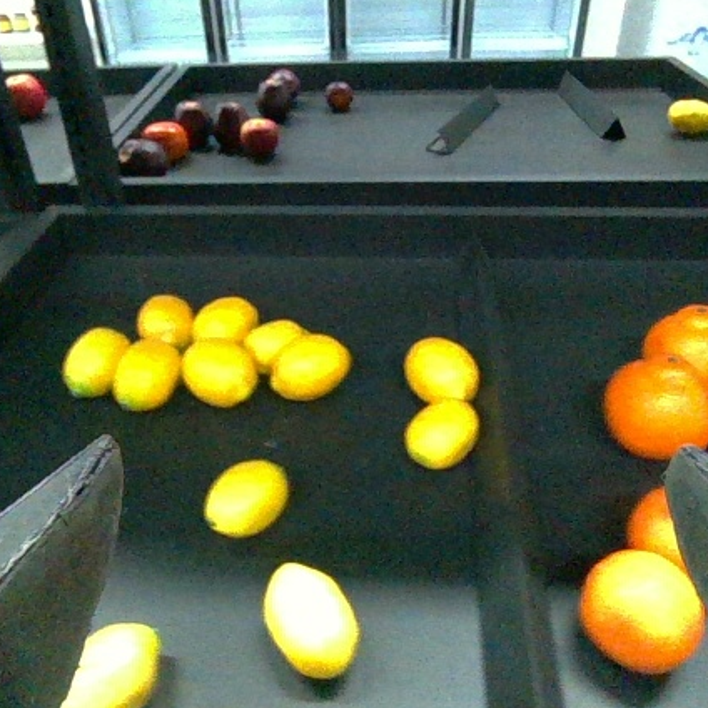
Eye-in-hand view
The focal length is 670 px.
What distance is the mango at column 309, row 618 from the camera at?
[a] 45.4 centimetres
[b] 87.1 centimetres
[a]

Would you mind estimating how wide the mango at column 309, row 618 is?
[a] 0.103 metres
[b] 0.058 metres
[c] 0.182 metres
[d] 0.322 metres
[b]

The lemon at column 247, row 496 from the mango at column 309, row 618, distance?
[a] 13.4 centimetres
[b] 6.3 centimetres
[a]

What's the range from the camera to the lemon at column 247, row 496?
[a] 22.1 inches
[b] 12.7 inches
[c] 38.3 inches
[a]

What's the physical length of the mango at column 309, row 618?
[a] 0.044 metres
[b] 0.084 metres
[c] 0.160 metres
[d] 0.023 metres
[b]

